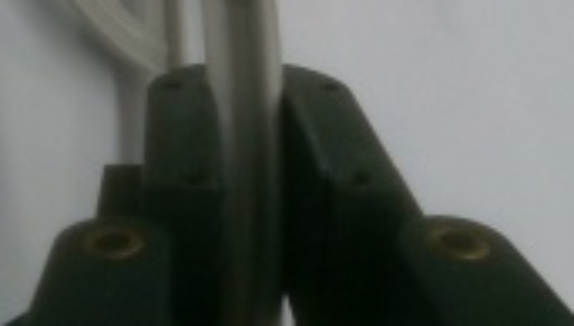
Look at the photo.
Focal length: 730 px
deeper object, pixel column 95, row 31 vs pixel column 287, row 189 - pixel column 95, row 31
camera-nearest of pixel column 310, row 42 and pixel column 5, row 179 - pixel column 5, row 179
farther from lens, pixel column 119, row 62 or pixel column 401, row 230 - pixel column 119, row 62
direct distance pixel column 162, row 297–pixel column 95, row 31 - 4 in
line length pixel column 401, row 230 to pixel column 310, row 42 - 5 in
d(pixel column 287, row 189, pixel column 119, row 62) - 3 in
